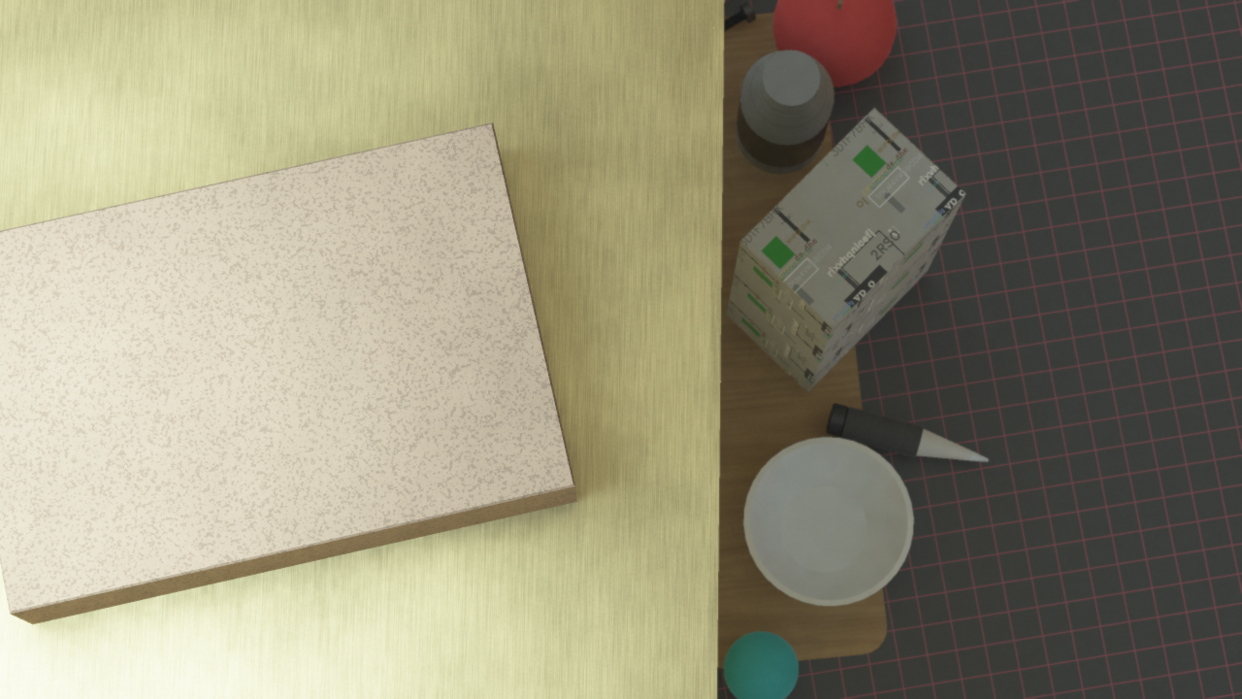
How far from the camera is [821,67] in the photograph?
1519mm

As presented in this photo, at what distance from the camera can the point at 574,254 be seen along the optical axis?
1.133 m

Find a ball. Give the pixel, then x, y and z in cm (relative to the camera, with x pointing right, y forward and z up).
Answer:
[761, 667], at (7.3, 149.6, -16.6)

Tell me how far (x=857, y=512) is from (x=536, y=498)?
0.496m

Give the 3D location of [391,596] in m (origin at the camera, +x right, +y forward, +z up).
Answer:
(-0.089, 1.107, -0.096)

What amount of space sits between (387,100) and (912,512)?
0.482 meters

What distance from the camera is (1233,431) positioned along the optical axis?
1.560 m

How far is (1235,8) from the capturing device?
1606 millimetres

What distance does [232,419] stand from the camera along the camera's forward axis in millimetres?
1075

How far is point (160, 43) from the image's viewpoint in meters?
1.149

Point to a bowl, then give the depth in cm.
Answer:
(829, 521), 154.6 cm

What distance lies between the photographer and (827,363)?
151.9 cm

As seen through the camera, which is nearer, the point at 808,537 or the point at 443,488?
the point at 443,488

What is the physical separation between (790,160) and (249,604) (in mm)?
549

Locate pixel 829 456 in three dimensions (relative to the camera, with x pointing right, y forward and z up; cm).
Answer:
(11.2, 153.7, -5.8)

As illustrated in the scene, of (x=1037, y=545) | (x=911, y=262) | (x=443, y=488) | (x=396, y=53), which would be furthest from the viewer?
(x=1037, y=545)

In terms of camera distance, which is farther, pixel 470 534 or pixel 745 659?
pixel 745 659

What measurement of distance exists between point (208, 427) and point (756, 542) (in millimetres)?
510

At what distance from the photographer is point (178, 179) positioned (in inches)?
44.81
